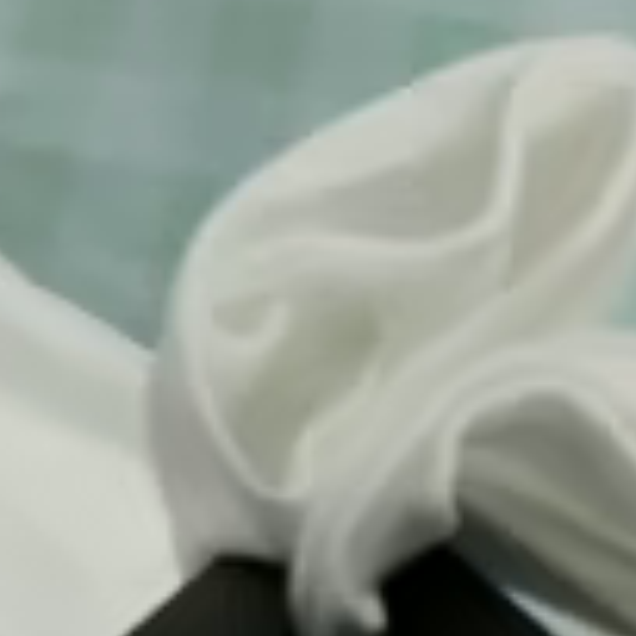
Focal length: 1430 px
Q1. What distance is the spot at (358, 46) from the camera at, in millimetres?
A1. Close to 546 millimetres.

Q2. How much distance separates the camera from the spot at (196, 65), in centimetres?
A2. Somewhere near 55.4 centimetres.

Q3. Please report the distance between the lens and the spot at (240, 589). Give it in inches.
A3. 6.4 inches from the camera.

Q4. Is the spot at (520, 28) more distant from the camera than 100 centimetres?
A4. No

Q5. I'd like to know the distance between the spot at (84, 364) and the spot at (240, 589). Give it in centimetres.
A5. ~34.8 centimetres

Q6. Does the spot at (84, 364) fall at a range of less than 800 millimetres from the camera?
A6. Yes

